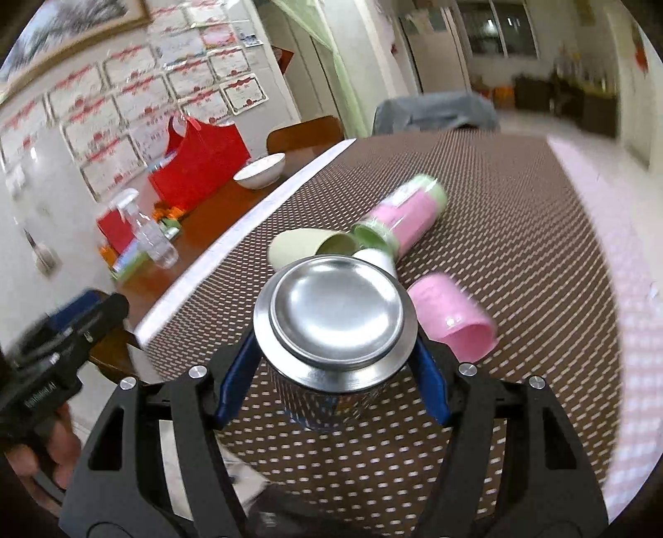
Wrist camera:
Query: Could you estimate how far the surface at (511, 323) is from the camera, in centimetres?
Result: 19.1 centimetres
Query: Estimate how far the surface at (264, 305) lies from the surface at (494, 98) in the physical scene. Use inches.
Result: 188.6 inches
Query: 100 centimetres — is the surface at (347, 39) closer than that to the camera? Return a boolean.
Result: false
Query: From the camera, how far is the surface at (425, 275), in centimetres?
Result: 27.3 centimetres
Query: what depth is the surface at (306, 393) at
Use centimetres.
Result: 7.7 centimetres
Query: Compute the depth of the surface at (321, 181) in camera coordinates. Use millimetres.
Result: 573 millimetres
